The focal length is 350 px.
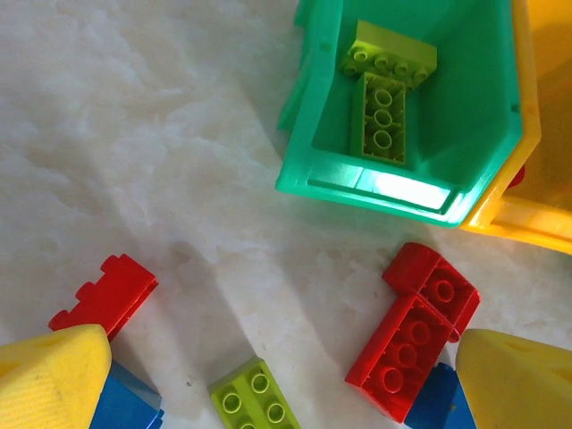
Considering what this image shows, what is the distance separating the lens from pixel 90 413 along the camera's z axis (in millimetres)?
87

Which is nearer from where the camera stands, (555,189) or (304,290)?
(304,290)

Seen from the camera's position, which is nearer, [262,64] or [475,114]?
[475,114]

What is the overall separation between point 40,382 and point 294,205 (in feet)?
0.57

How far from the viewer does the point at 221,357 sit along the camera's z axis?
19.4cm

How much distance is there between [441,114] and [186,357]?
228 millimetres

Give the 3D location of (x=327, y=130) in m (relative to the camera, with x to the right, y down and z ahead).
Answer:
(0.033, -0.061, 0.247)

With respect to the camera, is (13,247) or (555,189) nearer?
(13,247)

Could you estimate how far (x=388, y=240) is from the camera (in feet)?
0.79

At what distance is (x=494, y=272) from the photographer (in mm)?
258

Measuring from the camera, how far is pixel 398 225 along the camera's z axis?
0.25m

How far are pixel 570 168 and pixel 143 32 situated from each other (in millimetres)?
332

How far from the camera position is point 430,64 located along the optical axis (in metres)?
0.25

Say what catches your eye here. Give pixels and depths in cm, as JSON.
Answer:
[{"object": "orange bin", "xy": [523, 219], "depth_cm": 22.5}, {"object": "green bin", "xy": [375, 191], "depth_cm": 20.6}]

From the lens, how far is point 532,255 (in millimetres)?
271

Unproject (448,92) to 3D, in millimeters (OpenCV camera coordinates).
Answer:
(117, -87, 244)

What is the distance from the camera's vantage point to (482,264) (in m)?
0.26
